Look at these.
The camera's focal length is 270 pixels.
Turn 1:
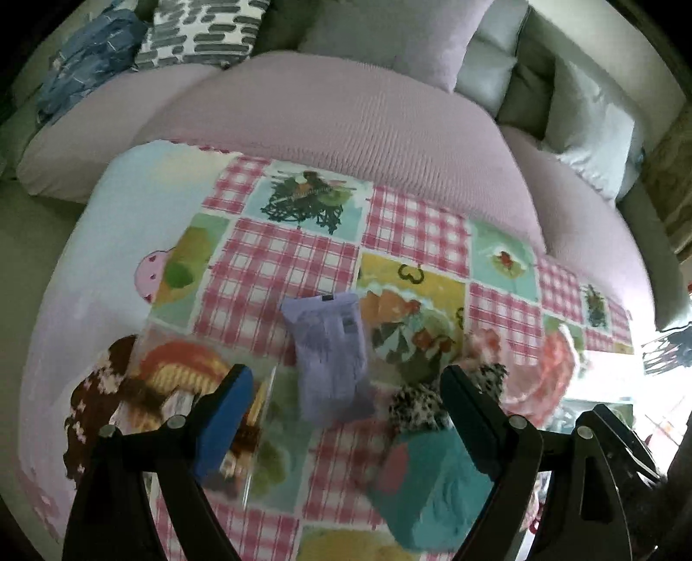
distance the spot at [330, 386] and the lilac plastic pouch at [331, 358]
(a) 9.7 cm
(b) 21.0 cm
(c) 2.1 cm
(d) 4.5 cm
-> c
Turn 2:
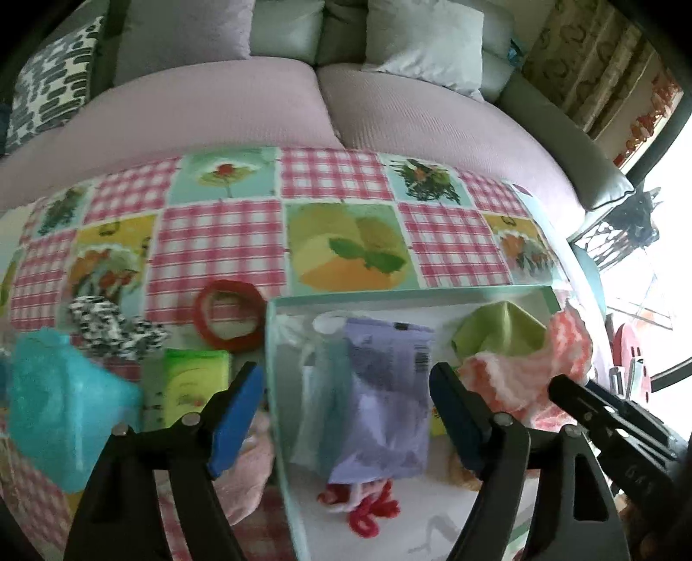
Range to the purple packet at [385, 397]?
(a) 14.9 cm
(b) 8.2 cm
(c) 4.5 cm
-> a
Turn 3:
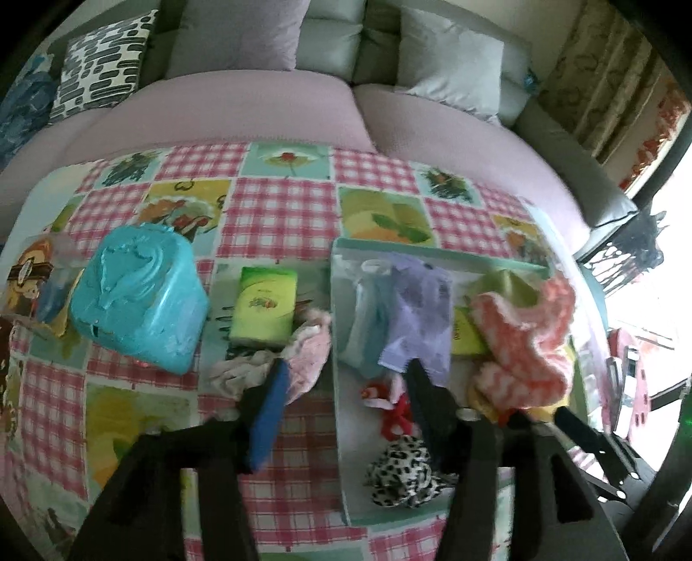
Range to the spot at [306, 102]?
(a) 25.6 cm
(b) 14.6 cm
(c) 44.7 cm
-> c
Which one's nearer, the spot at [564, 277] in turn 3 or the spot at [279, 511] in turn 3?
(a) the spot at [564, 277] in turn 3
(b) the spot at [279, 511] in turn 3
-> b
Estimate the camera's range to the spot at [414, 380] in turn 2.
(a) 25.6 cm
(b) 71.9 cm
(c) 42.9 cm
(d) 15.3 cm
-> d
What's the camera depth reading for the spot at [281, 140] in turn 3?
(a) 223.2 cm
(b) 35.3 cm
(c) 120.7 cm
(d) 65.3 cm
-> b
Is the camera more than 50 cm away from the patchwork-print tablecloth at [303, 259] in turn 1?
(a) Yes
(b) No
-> b
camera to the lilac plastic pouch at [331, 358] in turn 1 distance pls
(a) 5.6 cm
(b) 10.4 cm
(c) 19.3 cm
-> c
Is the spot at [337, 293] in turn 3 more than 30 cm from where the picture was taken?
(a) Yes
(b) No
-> b
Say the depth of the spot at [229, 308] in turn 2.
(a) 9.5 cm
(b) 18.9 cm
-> b
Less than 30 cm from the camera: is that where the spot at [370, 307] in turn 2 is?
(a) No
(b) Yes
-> b
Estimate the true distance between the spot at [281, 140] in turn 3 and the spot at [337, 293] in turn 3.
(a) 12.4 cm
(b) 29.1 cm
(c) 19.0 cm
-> b
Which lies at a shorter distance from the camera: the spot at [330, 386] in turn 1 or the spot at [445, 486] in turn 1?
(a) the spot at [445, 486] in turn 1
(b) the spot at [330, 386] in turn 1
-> a
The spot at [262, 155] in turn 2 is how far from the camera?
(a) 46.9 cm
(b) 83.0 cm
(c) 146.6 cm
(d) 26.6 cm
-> d
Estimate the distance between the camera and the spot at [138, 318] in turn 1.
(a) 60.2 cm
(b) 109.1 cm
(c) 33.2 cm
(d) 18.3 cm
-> d
